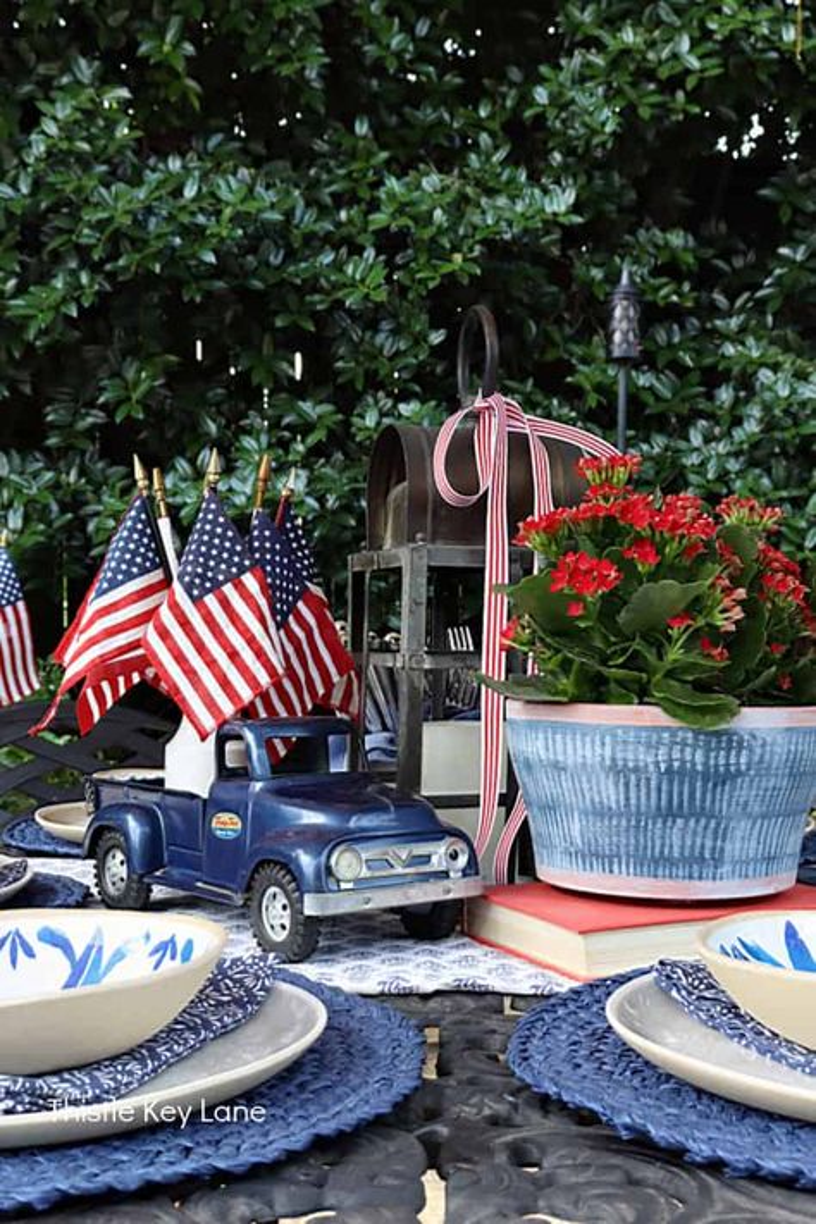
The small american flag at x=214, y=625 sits 152 cm from the camera.
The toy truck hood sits 132 cm from the camera.
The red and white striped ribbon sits 150 cm from the camera.
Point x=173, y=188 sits 218 cm from the camera.
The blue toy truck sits 130 cm from the camera.
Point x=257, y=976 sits 102 cm from the camera.
